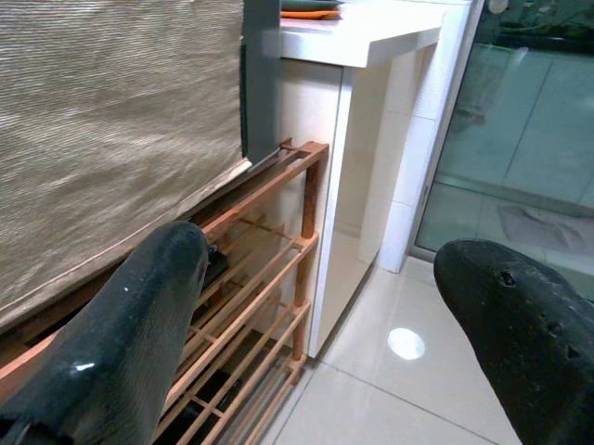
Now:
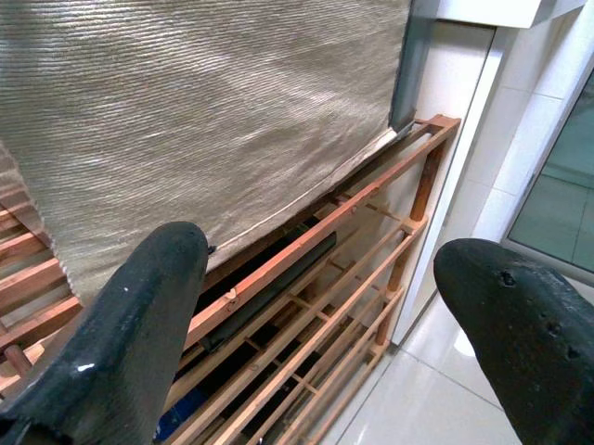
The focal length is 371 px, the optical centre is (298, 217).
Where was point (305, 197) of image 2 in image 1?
[147, 229]
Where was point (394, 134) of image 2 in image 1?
[250, 164]
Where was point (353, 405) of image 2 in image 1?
[275, 424]
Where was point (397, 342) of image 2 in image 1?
[314, 355]
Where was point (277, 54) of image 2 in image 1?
[80, 108]
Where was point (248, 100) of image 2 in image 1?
[51, 151]
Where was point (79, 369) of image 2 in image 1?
on the gripper
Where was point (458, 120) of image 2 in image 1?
[325, 146]
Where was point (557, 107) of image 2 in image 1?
[432, 126]
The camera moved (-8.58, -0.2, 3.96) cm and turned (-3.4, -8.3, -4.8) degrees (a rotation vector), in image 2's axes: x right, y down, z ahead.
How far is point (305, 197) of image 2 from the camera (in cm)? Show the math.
Match in image 1: (147, 229)
Lens distortion: small
With the camera's turn undone = (147, 229) rotated by (3.4, 8.3, 4.8) degrees = (207, 197)
Disparity in x = 207 − 305 = -98 px
Pixels from centre = 207 − 298 = -91 px
Depth = (focal length × move right − pixels from centre × move ahead) ÷ disparity = (371 × (-8.58) − (-91) × 3.96) ÷ (-98) = (-3183.18 − (-360.36)) ÷ (-98) = -2822.82 ÷ (-98) = 28.8 cm
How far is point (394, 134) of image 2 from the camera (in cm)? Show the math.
Match in image 1: (250, 164)
Lens distortion: small
With the camera's turn undone = (250, 164) rotated by (3.4, 8.3, 4.8) degrees = (309, 140)
Disparity in x = 309 − 394 = -85 px
Pixels from centre = 309 − 298 = 11 px
Depth = (focal length × move right − pixels from centre × move ahead) ÷ disparity = (371 × (-8.58) − 11 × 3.96) ÷ (-85) = (-3183.18 − 43.56) ÷ (-85) = -3226.74 ÷ (-85) = 38.0 cm
